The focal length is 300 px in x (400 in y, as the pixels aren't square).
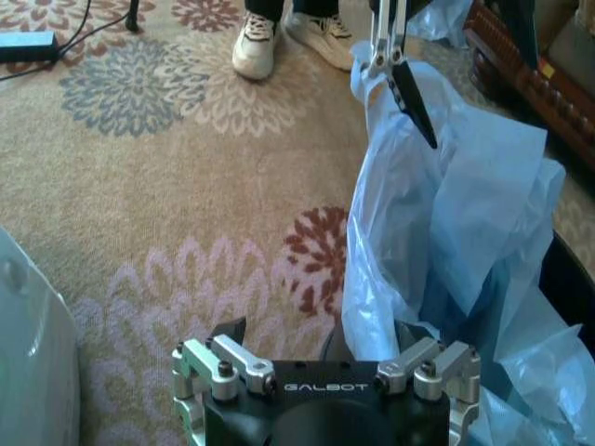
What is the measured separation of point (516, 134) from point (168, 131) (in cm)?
65.0

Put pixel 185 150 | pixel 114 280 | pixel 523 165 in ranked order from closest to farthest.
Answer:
pixel 523 165 → pixel 114 280 → pixel 185 150

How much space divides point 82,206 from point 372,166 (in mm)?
541

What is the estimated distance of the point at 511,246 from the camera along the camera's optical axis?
0.793 feet

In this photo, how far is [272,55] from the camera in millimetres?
845

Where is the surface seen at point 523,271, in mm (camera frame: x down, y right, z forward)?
(25, 180, 243)

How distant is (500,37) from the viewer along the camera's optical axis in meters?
0.87

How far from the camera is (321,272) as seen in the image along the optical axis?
56.1 centimetres

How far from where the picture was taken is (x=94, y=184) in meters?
0.58

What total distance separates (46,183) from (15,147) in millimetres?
108

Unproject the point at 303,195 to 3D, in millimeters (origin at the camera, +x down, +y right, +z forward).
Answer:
(-55, 6, 649)

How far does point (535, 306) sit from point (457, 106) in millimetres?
139

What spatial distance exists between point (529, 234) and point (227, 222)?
0.47m

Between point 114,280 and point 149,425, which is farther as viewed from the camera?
point 114,280

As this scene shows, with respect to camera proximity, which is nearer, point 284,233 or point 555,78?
point 284,233

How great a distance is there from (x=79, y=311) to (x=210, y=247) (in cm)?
20.7

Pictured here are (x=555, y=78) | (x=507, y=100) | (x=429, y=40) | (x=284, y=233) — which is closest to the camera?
(x=284, y=233)

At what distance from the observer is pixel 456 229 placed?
0.25 m

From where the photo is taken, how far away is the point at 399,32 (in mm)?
237

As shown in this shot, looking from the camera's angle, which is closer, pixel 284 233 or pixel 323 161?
pixel 284 233

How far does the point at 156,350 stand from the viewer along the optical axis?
447mm

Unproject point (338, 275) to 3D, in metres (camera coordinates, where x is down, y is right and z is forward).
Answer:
(0.064, 0.071, 0.566)

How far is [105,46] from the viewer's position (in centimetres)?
80.9
